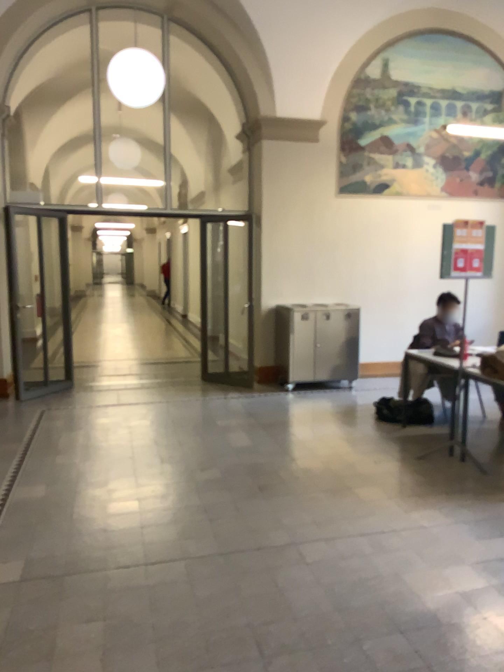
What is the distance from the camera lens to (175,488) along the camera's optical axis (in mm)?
3742

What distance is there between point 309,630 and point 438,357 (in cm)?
286

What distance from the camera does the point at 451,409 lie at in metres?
4.36

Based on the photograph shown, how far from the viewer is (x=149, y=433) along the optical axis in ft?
15.8

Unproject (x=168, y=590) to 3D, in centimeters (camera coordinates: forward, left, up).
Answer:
(259, 39, -123)

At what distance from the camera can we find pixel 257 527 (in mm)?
3211

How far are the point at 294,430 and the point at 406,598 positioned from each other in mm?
2456

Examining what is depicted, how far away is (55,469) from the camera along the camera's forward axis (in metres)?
4.04

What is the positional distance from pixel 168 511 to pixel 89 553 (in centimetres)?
59

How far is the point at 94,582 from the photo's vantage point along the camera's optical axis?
2656mm

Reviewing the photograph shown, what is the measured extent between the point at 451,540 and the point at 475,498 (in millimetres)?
645

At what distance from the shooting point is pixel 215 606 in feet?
8.13

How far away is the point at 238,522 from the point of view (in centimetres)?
327

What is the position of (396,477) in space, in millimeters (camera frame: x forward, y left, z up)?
(3928, -1030, -1056)

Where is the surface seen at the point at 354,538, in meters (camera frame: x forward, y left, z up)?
(3.08, -0.57, -1.16)

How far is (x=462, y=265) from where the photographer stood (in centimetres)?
404

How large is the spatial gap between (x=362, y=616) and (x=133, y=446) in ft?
8.42
